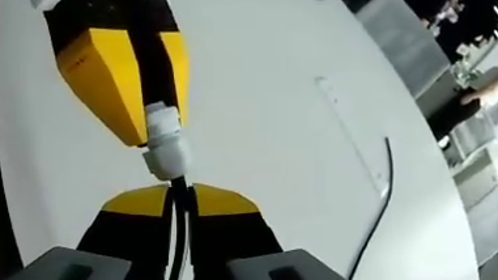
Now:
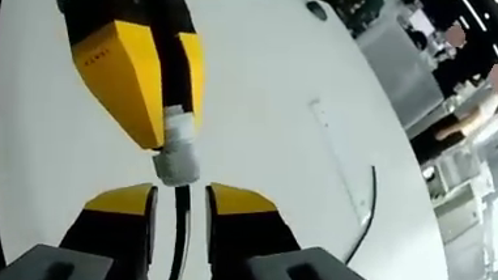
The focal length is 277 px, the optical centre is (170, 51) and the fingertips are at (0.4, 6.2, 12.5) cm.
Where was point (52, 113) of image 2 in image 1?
[57, 115]
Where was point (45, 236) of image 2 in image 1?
[62, 237]
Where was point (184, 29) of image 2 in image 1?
[166, 28]
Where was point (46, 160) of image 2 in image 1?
[56, 161]
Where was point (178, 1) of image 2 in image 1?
[159, 1]
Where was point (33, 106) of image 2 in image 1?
[37, 111]
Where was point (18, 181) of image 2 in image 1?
[30, 184]
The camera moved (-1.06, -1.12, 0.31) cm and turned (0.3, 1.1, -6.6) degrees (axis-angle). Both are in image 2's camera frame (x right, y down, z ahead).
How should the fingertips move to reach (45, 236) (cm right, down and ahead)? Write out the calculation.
Same point in image 1: (62, 237)
Lens distortion: too large to triangulate
Depth by eye: about 20.1 cm
Right of the camera: about -11.9 cm
Down from the camera: about 17.5 cm
From the fingertips = (right, down, depth) - fingertips = (-11.9, 17.5, 20.1) - (0.4, 6.2, 12.5) = (-12.3, 11.3, 7.6) cm
Between the fingers? no
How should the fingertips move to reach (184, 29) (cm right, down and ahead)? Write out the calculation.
Same point in image 1: (166, 28)
Lens distortion: small
Corrected for the turn = (166, 28) rotated by (-0.3, -1.1, 6.6) degrees = (163, 29)
Shift in x = 163 - 184 = -21 px
Pixels from centre = 163 - 170 = -7 px
Depth = (focal length * move right - pixels from centre * move ahead) / shift = (277 * (-1.06) - (-7) * 0.31) / (-21) = (-293.62 - (-2.17)) / (-21) = -291.45 / (-21) = 13.9 cm
Right of the camera = (x - centre x) * depth / focal length = (184 - 170) * 13.9 / 277 = 0.7 cm
Down from the camera = (y - centre y) * depth / focal length = (29 - 51) * 13.9 / 277 = -1.1 cm
From the fingertips = (right, down, depth) - fingertips = (0.7, -1.1, 13.9) - (0.4, 6.2, 12.5) = (0.3, -7.3, 1.4) cm
Between the fingers? no
